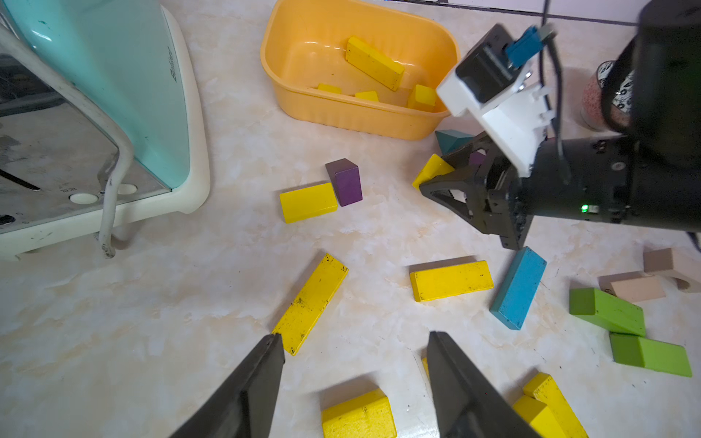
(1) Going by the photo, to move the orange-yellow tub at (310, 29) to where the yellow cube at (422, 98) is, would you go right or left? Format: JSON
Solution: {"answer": "right"}
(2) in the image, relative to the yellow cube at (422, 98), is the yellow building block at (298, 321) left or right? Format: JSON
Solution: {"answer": "left"}
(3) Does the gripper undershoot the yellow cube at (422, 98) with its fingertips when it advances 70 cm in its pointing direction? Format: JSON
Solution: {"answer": false}
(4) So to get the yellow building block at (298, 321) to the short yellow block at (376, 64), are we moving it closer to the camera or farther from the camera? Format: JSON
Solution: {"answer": "farther"}
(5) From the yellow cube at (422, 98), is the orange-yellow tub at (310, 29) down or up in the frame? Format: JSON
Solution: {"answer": "up"}
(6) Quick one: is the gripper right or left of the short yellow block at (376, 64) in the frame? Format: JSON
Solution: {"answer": "left"}
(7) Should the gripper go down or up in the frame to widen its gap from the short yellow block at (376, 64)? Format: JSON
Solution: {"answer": "down"}
